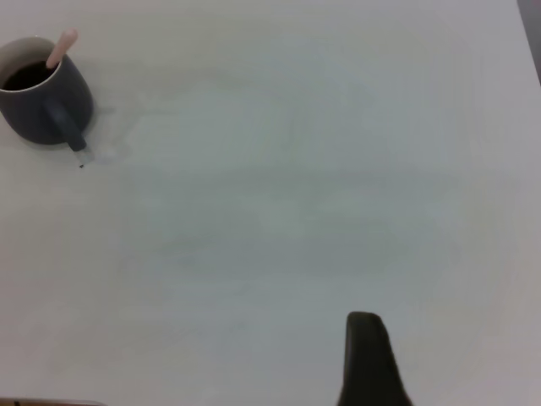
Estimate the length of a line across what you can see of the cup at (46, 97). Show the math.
True size ≈ 10.4 cm
Opposite edges: (46, 40), (46, 144)
Size in the image = 144 − 40 = 104 px
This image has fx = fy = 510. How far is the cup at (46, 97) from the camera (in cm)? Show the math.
Depth = focal length × true size / size in the image = 510 × 10.4 / 104 = 51.0 cm
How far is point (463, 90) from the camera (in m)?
0.587
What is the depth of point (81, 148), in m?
0.546
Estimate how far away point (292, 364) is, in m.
0.448
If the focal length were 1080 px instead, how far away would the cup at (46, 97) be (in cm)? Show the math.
Depth = focal length × true size / size in the image = 1080 × 10.4 / 104 = 108.0 cm
